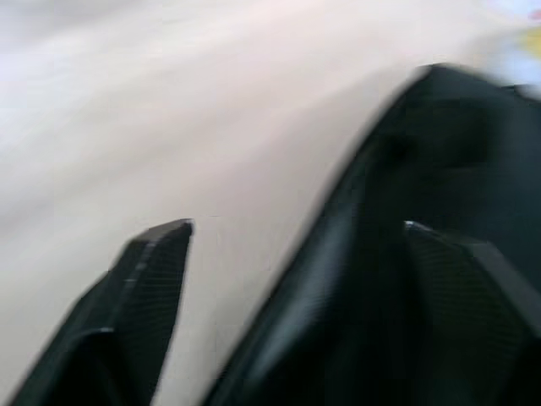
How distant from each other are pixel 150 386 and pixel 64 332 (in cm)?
2.3

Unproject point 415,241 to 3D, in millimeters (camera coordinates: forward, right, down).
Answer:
(97, 43, 12)

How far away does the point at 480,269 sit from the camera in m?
0.068

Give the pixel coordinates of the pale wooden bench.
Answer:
[169,110]

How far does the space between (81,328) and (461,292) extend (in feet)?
0.258

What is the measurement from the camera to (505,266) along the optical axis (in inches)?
2.66

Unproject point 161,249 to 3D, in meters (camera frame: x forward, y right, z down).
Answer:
(0.075, -0.024, 0.011)

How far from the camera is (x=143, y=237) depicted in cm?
7.7

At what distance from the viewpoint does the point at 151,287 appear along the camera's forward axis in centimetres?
7.0

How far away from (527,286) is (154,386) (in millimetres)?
81

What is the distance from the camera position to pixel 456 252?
0.251 feet

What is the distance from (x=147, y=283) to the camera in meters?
0.067

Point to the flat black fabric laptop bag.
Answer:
(439, 152)

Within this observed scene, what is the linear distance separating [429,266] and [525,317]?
30 mm

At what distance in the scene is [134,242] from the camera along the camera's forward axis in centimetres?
7.4

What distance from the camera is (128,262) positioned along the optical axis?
6.8 centimetres
